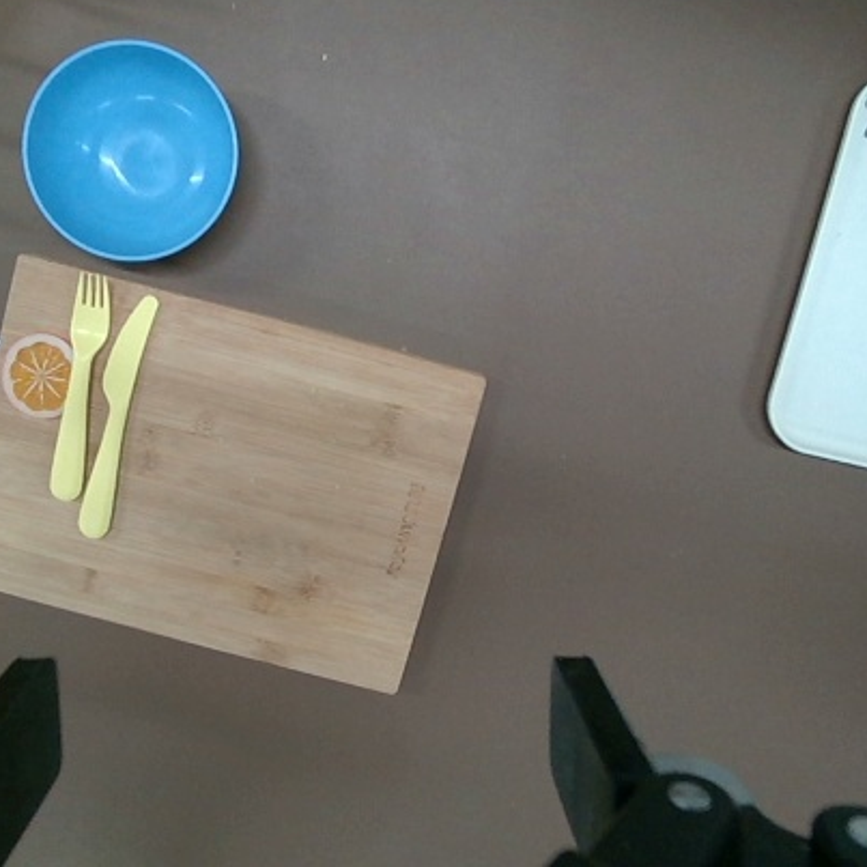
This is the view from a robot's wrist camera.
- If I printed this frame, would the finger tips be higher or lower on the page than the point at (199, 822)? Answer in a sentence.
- The finger tips are higher in the frame.
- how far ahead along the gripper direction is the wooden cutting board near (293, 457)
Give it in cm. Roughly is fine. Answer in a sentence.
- That'd be 41 cm.
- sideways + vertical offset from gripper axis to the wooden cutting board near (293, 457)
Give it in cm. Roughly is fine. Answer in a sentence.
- It's 4 cm left and 4 cm down.
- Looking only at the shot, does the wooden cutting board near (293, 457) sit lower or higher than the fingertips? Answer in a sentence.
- In the shot, the wooden cutting board near (293, 457) appears higher than the fingertips.
